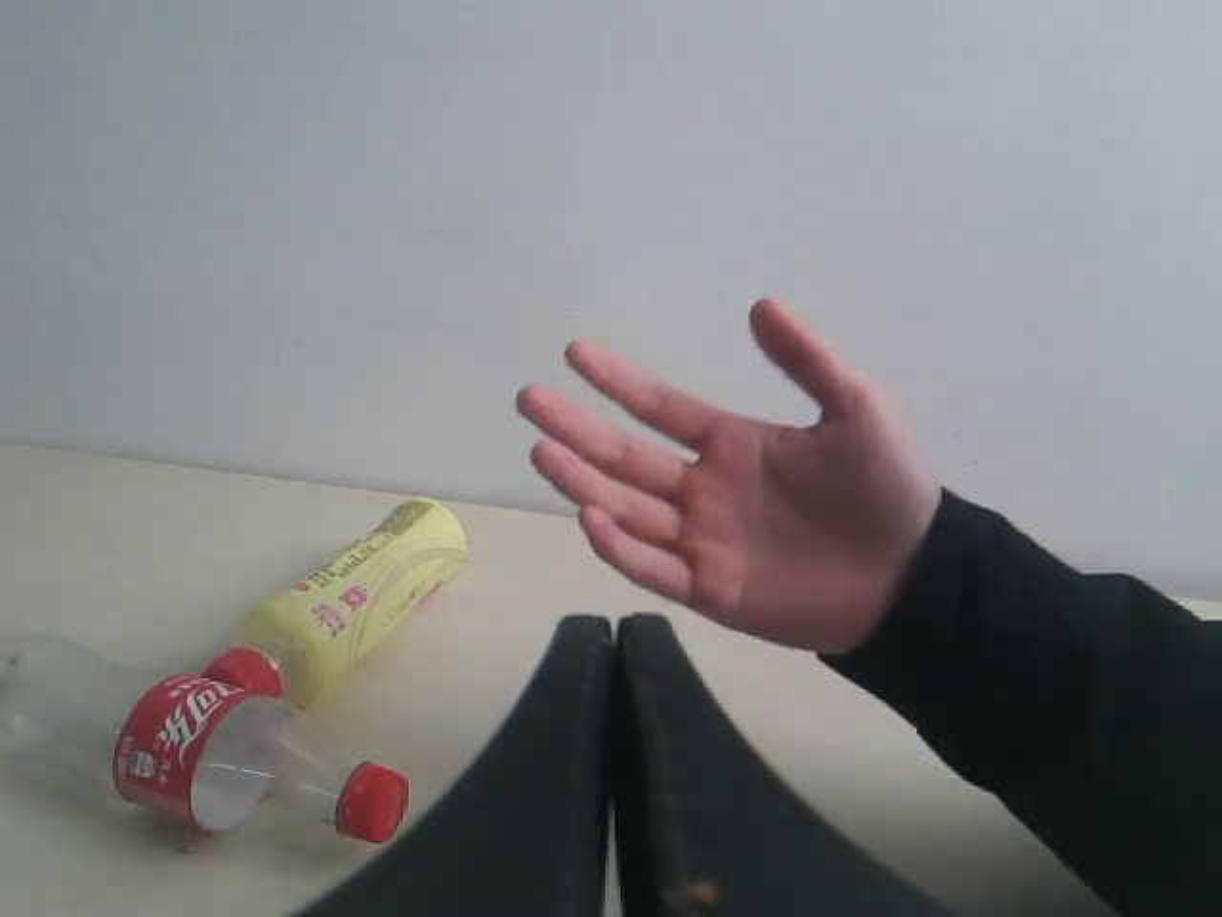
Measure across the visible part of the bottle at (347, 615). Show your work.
Physical size ≈ 5.6 cm
Edges: (313, 576), (373, 643)
Size in the image = √((373 − 313)² + (643 − 576)²) = 90 px
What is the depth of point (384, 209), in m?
0.71
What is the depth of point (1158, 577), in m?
0.70
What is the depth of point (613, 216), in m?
0.67
